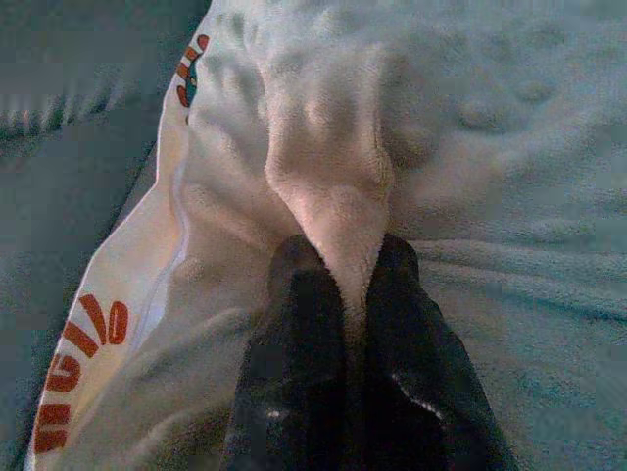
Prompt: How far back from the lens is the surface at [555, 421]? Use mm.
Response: roughly 76 millimetres

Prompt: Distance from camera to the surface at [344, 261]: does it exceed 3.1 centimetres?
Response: yep

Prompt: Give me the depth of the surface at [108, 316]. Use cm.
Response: roughly 10.5 centimetres

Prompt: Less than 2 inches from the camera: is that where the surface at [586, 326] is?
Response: nope

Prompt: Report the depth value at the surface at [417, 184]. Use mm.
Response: roughly 102 millimetres

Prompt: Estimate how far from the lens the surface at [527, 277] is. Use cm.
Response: roughly 8.9 centimetres

